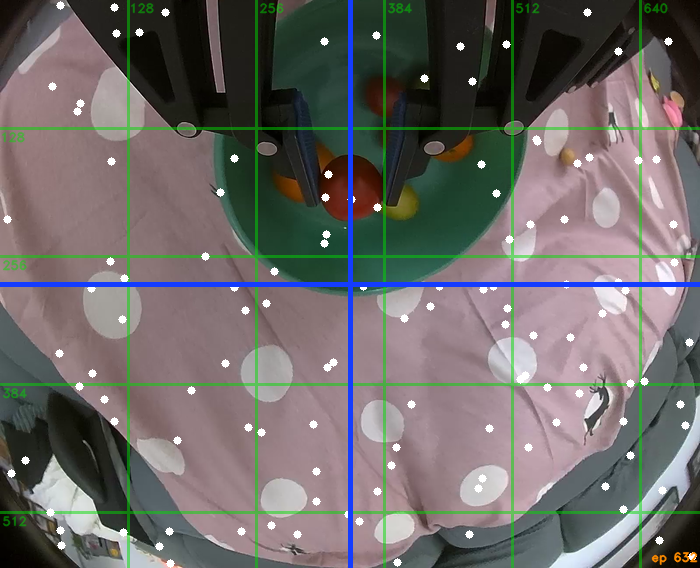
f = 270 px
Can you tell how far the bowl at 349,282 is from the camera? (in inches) 7.9
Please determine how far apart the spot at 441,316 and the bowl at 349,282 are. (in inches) 8.1
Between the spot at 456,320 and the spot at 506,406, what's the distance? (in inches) 5.5
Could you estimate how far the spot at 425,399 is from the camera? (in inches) 12.6
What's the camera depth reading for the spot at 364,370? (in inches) 13.6
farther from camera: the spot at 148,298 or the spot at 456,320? spot at 456,320
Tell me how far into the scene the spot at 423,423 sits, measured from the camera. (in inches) 12.0
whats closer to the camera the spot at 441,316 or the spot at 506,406 spot at 506,406
